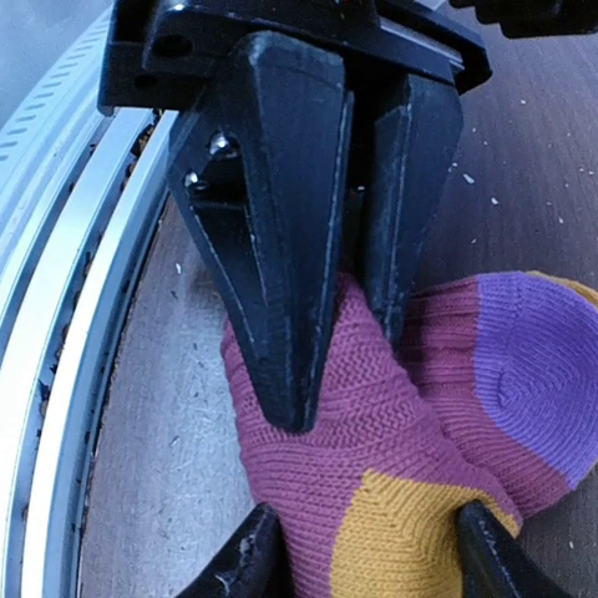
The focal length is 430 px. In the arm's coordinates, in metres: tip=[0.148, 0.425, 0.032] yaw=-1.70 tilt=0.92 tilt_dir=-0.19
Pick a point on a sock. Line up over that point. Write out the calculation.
Sock: at (518, 358)
Spot straight below the gripper: (368, 524)
Error right in the image ≈ 0.045 m
Error up in the image ≈ 0.043 m
Image right, in the arm's axes = (cos(yaw), sin(yaw)) = (cos(-1.70), sin(-1.70)) = (-0.129, -0.992)
Image up, in the arm's axes = (-sin(yaw), cos(yaw)) = (0.992, -0.129)
Move = error right × image right + error up × image up = 0.045 × (-0.129, -0.992) + 0.043 × (0.992, -0.129) = (0.037, -0.050) m
New position = tip + move = (0.148, 0.425) + (0.037, -0.050) = (0.185, 0.375) m
Distance to move = √(0.037² + (-0.050)²) = 0.062 m
Lined up before moving (within 0.02 m)? 0.062 ≥ 0.02, so no
